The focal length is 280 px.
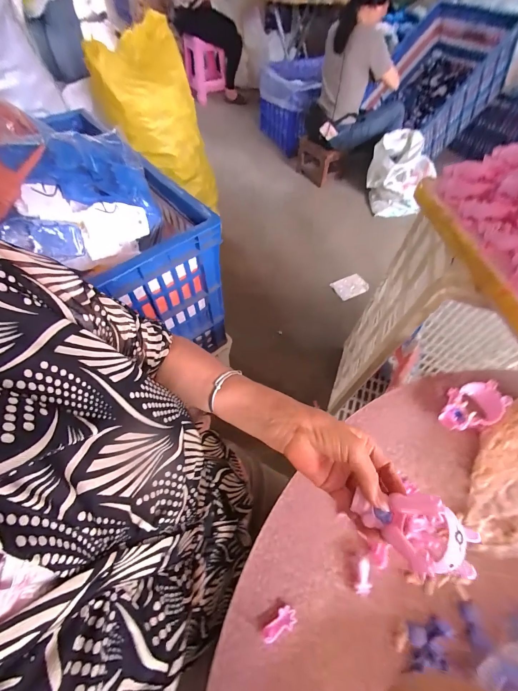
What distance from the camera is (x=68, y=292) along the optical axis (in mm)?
218

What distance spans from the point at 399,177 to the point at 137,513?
88.25 inches

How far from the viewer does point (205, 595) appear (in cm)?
34.9

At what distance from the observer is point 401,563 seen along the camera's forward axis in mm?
351

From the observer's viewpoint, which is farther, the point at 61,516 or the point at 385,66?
the point at 385,66

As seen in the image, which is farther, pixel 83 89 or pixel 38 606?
pixel 83 89

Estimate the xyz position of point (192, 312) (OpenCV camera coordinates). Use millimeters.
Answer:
(-160, -79, 676)

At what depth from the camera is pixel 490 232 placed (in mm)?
478

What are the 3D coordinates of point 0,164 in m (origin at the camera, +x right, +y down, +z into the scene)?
(-0.370, -0.259, 0.402)

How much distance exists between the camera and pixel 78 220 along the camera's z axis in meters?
0.46

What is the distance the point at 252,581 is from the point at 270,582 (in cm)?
2.1

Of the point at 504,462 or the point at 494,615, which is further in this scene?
the point at 504,462

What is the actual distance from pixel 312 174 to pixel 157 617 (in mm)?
2578

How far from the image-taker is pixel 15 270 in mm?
182

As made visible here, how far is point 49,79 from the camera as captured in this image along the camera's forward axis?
724mm

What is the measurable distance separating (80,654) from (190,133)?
1.63 meters

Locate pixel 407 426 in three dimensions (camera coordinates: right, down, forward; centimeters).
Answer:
(23.0, 12.5, 43.5)

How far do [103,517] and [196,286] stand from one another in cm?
50.9

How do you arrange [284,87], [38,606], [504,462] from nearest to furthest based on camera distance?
[38,606] → [504,462] → [284,87]

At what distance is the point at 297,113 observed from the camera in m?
2.01

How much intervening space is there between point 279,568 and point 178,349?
29.9cm

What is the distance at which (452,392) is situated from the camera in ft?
1.50

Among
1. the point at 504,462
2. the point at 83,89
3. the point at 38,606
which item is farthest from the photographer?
the point at 83,89
